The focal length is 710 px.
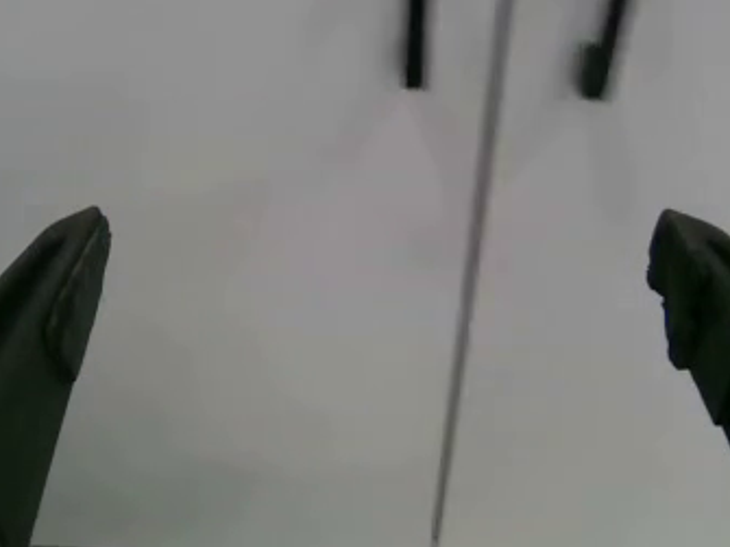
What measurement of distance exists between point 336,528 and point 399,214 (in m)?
0.34

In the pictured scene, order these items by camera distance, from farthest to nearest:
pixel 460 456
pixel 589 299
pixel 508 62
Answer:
pixel 460 456 → pixel 589 299 → pixel 508 62

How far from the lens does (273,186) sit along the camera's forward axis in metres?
0.36

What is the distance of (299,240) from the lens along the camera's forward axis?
388 mm

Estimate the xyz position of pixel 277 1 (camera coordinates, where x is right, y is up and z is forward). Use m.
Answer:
(-0.037, 0.115, 0.294)

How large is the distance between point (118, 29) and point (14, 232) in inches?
6.07

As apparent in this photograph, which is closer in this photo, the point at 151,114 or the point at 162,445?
the point at 151,114

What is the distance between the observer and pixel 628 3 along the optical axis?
0.28 meters

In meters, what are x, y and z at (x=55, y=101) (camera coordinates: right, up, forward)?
(-0.150, 0.083, 0.334)

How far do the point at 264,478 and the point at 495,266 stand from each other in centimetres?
28.2

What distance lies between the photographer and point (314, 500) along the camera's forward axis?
1.906 ft

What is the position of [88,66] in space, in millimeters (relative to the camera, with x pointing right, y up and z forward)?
(-129, 96, 320)

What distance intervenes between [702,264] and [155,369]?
42.1 centimetres

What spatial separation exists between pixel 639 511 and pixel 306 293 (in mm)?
316

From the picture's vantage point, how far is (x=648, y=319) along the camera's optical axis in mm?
405

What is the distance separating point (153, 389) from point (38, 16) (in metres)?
0.27

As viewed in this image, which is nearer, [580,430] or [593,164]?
[593,164]

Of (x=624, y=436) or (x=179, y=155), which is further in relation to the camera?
(x=624, y=436)

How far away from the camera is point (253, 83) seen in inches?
12.71

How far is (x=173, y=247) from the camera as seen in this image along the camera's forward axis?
0.40 metres

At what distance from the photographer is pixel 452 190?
35.9 centimetres

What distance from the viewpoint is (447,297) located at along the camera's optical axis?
1.355ft

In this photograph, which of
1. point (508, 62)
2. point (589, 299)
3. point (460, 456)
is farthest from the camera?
point (460, 456)
